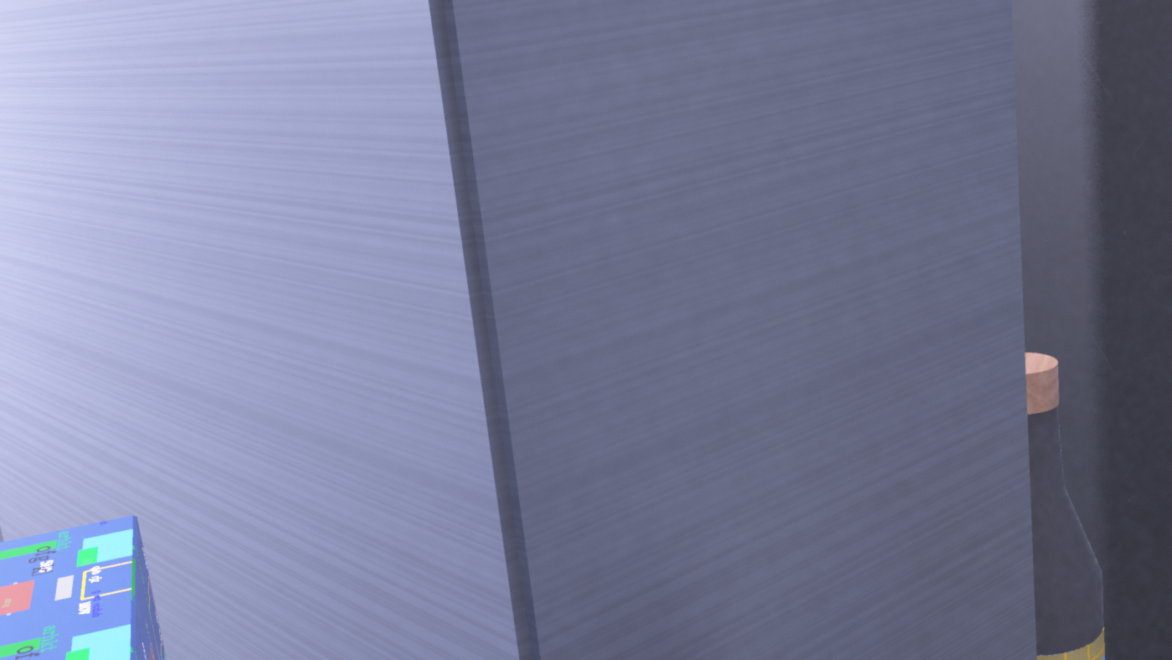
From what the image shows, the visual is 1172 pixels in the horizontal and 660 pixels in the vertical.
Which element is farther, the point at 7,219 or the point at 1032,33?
the point at 1032,33

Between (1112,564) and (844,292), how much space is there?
2.180 feet

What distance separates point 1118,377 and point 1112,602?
15.9cm

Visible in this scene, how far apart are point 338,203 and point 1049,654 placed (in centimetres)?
38.9

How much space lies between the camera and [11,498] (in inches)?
24.60

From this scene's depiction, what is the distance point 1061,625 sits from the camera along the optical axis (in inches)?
23.11

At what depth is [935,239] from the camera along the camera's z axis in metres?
0.396

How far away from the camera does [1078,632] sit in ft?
1.937

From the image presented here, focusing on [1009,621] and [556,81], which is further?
[1009,621]

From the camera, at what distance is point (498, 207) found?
0.989 feet

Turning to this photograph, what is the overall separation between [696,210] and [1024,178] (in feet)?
2.135

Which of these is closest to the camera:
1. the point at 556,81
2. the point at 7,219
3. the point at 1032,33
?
the point at 556,81

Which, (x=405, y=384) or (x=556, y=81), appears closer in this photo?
(x=556, y=81)

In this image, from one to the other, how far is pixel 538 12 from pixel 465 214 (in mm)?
45

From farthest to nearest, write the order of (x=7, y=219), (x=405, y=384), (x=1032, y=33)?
(x=1032, y=33) → (x=7, y=219) → (x=405, y=384)

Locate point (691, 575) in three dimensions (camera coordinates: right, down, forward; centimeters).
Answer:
(2.6, 6.0, 35.2)

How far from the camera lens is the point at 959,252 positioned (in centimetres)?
40.4

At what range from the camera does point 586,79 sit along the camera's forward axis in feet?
1.024

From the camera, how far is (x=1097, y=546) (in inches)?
37.78

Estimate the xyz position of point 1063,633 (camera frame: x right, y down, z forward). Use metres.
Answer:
(0.194, 0.124, 0.588)

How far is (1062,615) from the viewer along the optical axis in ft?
1.922

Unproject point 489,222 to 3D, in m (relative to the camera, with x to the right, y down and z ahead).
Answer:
(-0.020, -0.022, 0.300)

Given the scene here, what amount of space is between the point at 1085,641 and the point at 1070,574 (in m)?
0.030
